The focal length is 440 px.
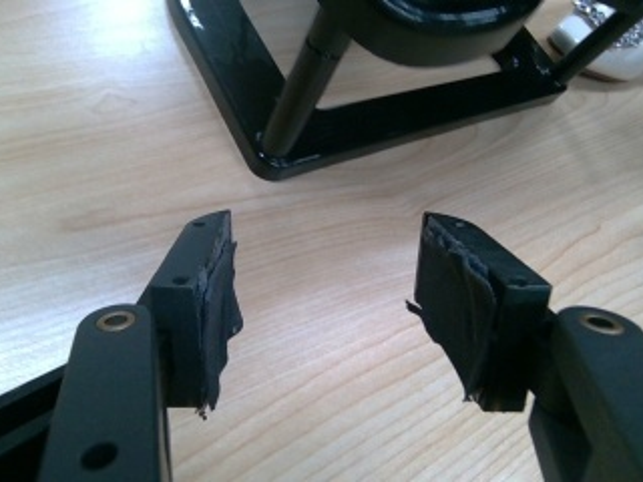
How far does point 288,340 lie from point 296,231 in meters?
0.053

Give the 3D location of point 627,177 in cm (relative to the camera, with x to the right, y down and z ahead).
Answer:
(22.6, -4.7, 34.2)

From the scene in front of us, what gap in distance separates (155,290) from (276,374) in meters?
0.116

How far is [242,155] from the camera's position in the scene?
0.218 m

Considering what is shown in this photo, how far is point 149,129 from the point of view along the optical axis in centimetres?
20.5

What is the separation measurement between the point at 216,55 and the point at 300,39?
0.221 ft

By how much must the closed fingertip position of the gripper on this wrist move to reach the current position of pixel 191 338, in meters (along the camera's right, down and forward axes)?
(-0.023, 0.015, -0.037)

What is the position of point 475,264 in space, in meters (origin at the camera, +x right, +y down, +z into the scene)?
(0.029, 0.004, 0.085)

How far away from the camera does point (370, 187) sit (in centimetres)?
24.2

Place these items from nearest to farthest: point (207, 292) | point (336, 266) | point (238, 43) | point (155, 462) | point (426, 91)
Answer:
point (155, 462) < point (207, 292) < point (336, 266) < point (238, 43) < point (426, 91)

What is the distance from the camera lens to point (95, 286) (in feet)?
0.543

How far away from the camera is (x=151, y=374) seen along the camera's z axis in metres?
0.058

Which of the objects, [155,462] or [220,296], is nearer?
[155,462]

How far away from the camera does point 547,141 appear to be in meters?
0.323

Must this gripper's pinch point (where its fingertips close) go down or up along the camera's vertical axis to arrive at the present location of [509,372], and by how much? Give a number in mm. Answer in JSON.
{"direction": "down", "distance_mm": 22}

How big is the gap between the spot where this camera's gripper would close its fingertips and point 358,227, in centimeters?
11.7

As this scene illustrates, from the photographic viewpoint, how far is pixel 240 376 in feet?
0.568

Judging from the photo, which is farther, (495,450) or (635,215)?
(635,215)

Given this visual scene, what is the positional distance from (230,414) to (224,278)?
3.63 inches

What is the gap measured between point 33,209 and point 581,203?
1.060ft

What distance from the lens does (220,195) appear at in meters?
0.204

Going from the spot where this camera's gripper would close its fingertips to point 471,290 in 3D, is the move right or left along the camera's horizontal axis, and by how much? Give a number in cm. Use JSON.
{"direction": "right", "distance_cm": 2.8}

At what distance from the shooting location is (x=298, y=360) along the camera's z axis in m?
0.185

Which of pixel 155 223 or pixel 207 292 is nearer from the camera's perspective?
pixel 207 292

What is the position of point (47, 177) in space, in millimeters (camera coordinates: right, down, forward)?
(-117, -27, 175)

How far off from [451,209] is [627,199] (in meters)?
0.161

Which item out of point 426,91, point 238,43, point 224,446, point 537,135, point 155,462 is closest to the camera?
point 155,462
